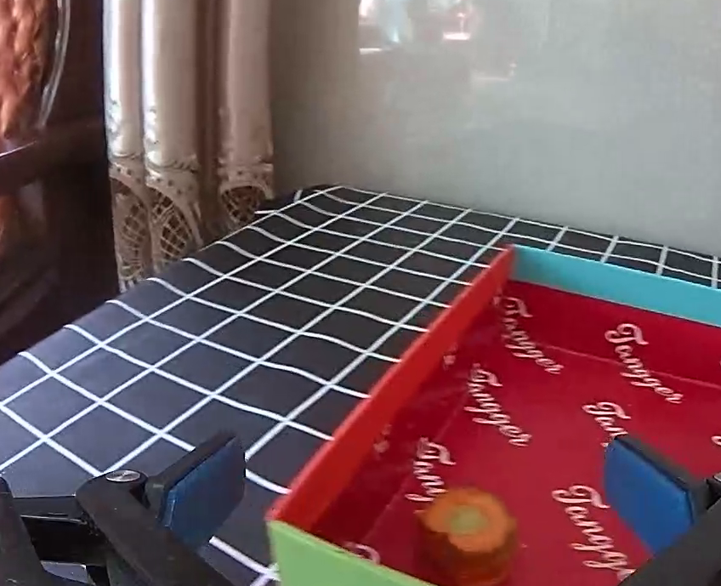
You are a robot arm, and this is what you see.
What's the depth to pixel 444,272? A rough figure will do.
Answer:
447 mm
How far does pixel 325,24 lie from the point of view of this shot? A rough figure will do.
Answer:
622 mm
How far off is pixel 301,433 from whoever took this picture? A rough figure will do.
Answer:
280 mm
Is the camera more than 420 mm away from pixel 20,260? True or false?
Answer:
true
How far back from the lens is pixel 255,310? A rough figure will do.
Answer:
392 mm
How far does the camera sit from pixel 512,548? A rough figure will do.
Answer:
195 mm
Between pixel 255,310 and pixel 20,260, how far is it? A rough figure will do.
Answer:
439 mm
Could you estimate how far pixel 360,328 is from the camera? A rough figure will do.
Answer:
374 mm
